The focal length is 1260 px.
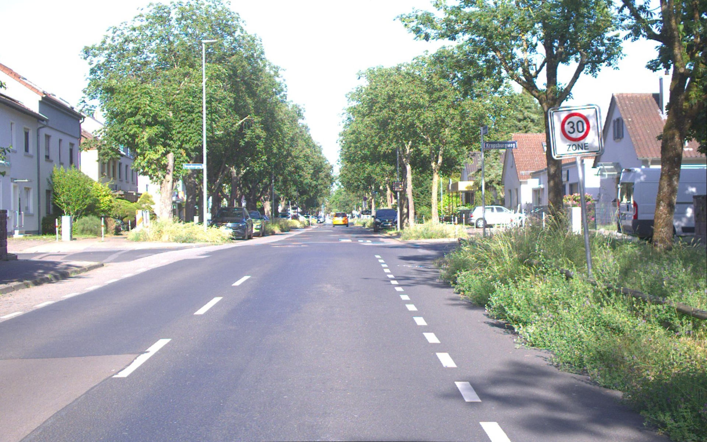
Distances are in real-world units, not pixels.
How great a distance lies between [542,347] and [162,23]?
53.3 metres

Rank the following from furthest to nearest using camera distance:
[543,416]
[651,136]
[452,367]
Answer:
[651,136]
[452,367]
[543,416]

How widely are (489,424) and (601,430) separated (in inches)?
31.0

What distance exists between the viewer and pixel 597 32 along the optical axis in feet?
94.2

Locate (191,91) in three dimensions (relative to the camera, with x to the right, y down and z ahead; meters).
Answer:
(-7.33, -5.71, 57.98)

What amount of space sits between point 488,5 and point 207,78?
3024 centimetres

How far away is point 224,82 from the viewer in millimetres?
56424

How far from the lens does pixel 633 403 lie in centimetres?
934

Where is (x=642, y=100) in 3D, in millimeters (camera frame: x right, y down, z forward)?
(12875, -5104, 55740)

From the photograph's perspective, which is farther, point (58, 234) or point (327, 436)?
point (58, 234)

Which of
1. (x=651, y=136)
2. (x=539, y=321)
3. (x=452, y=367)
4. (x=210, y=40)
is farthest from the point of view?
(x=210, y=40)

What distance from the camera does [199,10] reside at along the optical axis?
62.6 metres

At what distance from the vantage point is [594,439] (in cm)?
843

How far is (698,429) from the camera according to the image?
827cm

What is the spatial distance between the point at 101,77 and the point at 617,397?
55.9 meters

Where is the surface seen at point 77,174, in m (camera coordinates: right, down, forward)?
(-14.21, -2.15, 65.61)

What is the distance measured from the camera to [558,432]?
8.58m

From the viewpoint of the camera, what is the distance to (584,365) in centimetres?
1157

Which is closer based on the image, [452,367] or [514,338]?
[452,367]

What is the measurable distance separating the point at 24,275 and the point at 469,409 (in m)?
19.4

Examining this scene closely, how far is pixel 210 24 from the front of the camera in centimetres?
6067

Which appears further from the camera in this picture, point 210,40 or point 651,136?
point 210,40

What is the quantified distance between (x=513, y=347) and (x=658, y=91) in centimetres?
4467
